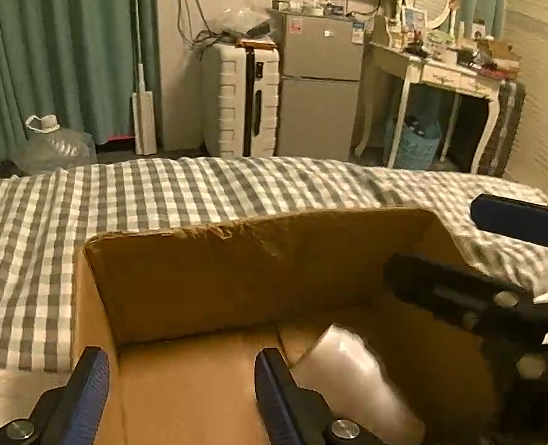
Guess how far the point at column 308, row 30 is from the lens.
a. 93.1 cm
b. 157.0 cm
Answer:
b. 157.0 cm
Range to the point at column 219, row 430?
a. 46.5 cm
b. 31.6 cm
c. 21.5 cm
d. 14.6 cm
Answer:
c. 21.5 cm
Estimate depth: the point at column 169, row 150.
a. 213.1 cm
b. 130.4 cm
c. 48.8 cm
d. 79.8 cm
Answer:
a. 213.1 cm
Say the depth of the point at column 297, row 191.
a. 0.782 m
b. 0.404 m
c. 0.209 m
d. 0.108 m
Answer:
b. 0.404 m
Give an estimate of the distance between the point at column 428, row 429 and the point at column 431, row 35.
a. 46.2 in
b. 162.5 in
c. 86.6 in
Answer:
c. 86.6 in
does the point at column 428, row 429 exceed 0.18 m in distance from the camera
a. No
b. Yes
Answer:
b. Yes
